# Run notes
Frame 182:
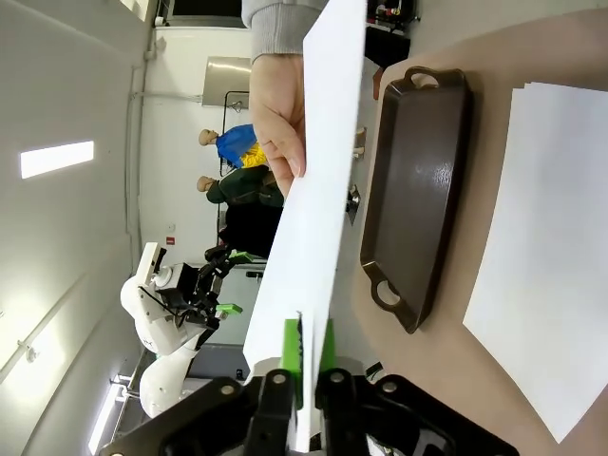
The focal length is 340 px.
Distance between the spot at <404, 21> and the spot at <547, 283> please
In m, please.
Around 2.68 metres

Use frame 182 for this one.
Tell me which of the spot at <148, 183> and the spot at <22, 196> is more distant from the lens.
The spot at <148, 183>

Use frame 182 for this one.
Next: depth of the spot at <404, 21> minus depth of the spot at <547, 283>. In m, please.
Around 1.98 metres

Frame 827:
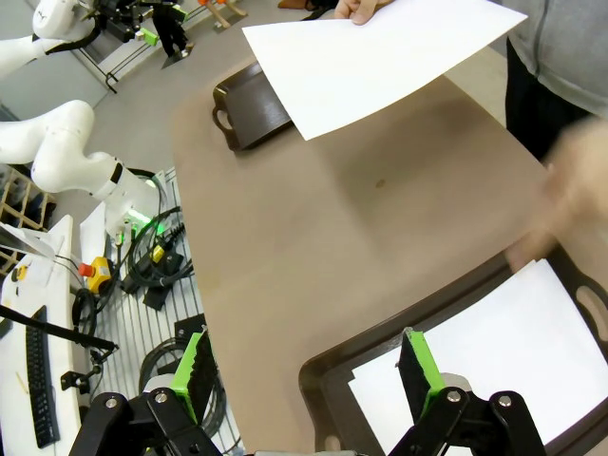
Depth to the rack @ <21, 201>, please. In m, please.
Around 2.50 metres

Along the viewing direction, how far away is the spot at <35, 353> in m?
Around 0.75 metres

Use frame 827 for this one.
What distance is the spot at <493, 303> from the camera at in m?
Around 0.39 metres

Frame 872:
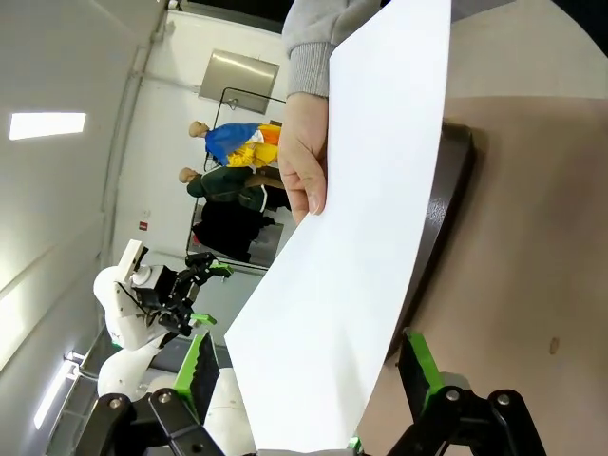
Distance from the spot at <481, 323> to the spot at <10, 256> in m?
Around 2.75 metres

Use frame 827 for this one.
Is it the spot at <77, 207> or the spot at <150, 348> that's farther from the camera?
The spot at <77, 207>

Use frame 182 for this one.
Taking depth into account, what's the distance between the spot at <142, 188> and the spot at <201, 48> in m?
Around 1.87 metres

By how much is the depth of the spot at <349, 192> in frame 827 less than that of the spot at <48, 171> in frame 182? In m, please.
1.46 metres

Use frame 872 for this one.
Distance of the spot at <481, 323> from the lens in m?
Around 0.36 metres

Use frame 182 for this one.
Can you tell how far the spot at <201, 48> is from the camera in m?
Around 3.52 metres

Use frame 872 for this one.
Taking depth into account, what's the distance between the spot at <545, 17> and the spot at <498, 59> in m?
Around 0.38 metres

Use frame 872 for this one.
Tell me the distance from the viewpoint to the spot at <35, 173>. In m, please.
Around 1.99 metres

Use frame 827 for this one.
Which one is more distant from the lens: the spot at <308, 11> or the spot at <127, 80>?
The spot at <127, 80>

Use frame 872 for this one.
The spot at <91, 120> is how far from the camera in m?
Around 2.73 metres

